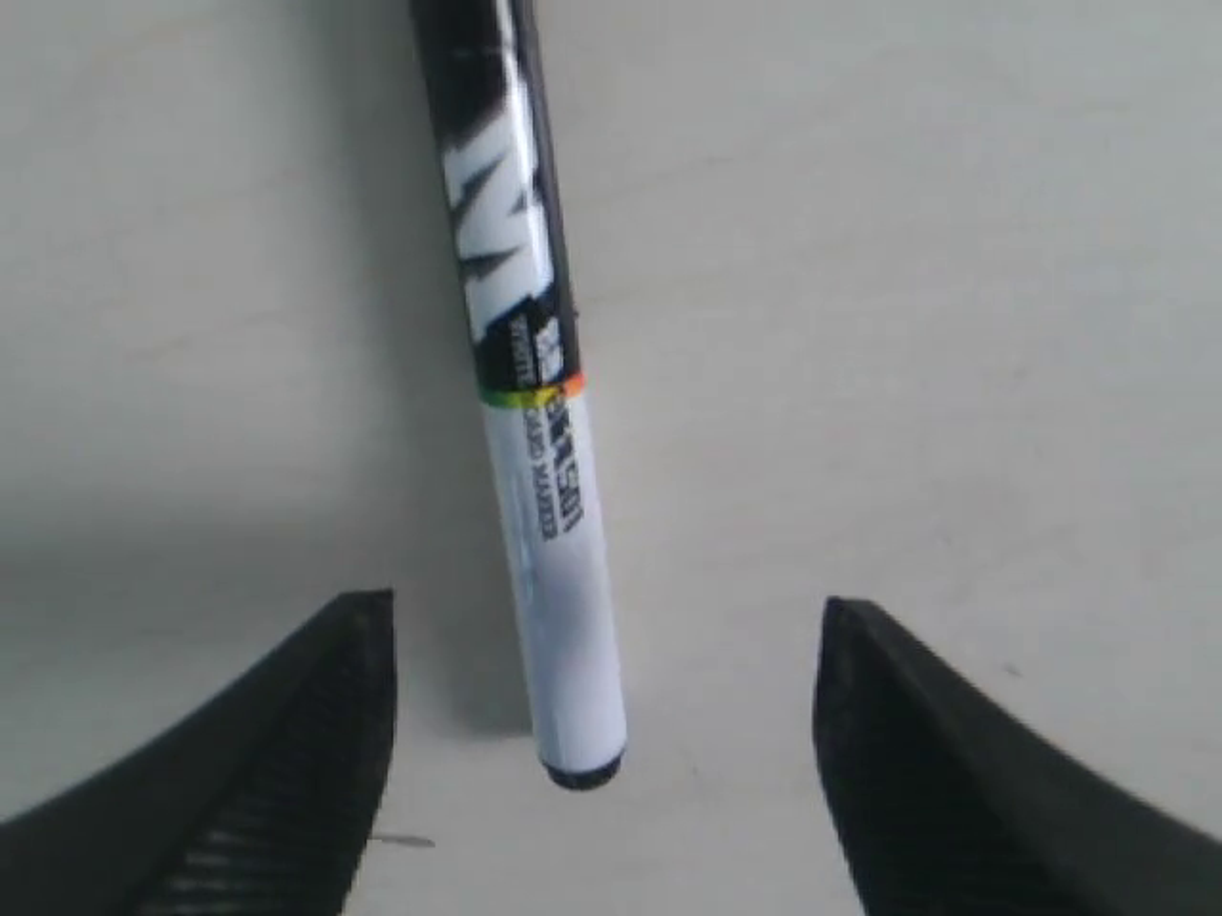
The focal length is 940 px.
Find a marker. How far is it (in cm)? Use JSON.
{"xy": [548, 537], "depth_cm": 13.4}
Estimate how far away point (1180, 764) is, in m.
0.176
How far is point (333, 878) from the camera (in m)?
0.098
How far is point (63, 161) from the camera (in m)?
0.124
